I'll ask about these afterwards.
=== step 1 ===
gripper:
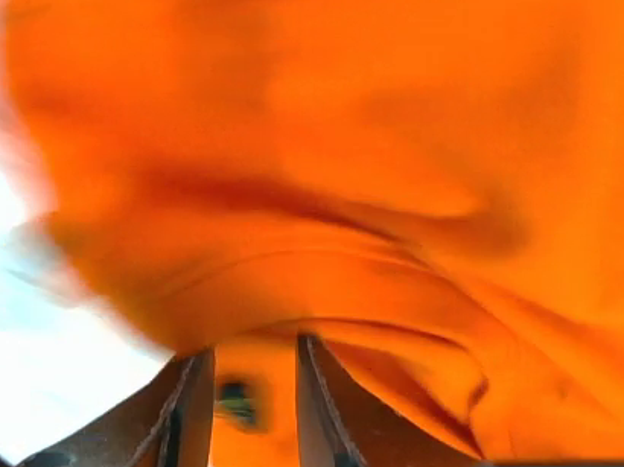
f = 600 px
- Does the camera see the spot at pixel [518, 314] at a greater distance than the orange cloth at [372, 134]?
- yep
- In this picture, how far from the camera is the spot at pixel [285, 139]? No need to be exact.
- 6 inches
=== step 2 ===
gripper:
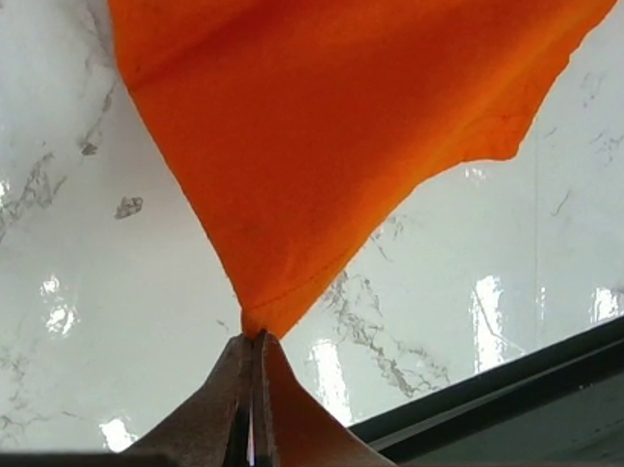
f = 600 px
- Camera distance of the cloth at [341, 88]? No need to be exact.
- 7 inches
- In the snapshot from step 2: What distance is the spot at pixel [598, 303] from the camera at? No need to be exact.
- 12 inches
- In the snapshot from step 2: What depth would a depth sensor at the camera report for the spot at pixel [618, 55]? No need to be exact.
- 10 inches
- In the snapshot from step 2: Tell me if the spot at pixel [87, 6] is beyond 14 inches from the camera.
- nope
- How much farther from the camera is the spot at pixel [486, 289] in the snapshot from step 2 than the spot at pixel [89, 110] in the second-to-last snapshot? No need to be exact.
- 6 inches
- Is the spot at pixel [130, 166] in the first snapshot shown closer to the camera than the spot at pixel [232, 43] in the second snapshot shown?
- yep
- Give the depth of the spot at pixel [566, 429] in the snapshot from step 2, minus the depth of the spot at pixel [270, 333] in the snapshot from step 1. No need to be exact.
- 7 inches
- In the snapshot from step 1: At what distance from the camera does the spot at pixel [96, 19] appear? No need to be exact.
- 5 inches
